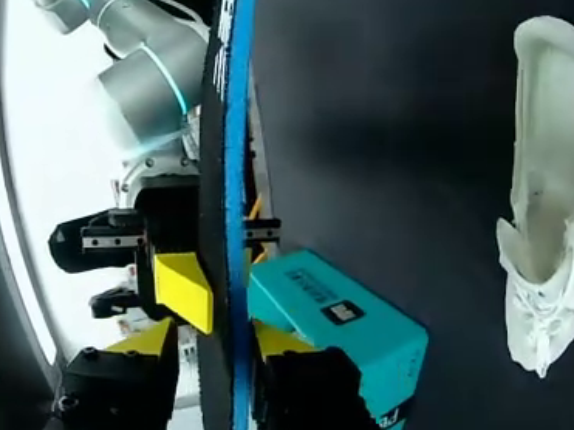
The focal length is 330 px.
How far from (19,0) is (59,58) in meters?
0.91

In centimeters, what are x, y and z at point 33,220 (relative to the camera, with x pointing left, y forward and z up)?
(246.7, 251.4, -8.9)

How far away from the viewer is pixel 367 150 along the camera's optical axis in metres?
0.50

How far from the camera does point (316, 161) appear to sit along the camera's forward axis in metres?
0.65

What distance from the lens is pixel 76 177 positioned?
2.62 m

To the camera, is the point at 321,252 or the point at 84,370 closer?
the point at 84,370

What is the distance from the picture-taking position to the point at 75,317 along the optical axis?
288.3cm

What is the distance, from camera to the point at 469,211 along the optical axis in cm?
34.0

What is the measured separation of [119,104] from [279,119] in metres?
0.52

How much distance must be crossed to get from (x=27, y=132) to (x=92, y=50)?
103.6cm

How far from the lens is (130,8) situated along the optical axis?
31.3cm

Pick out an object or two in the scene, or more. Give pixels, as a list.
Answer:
- shoe (556, 204)
- insole (222, 204)

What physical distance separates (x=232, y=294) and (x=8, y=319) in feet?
11.65

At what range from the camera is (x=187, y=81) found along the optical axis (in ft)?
1.01

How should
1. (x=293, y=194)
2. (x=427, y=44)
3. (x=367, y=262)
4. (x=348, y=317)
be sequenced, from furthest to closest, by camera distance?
(x=293, y=194), (x=367, y=262), (x=348, y=317), (x=427, y=44)

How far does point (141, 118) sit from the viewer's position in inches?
11.73

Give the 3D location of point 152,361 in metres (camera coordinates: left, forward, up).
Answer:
(0.036, 0.080, -0.042)

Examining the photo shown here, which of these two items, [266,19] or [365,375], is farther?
[266,19]
